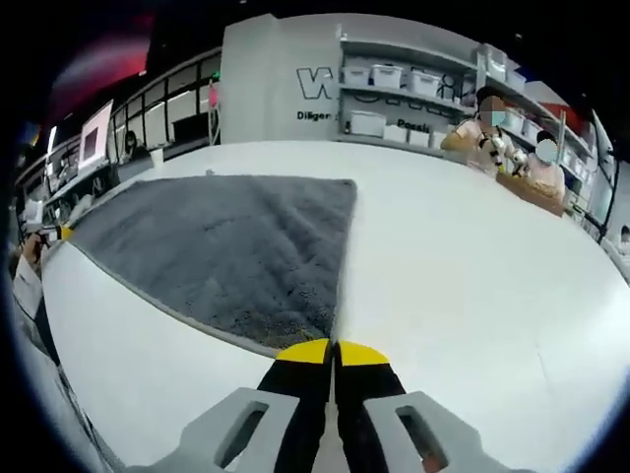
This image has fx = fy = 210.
Pick the nearer of the surface at [421, 110] and the surface at [411, 333].
Answer:
surface at [411, 333]
Depth-wise, which is further back, the surface at [279, 101] or the surface at [399, 165]?
Answer:
surface at [279, 101]
between the surface at [244, 315] and the surface at [216, 104] which is further from camera
Answer:
surface at [216, 104]
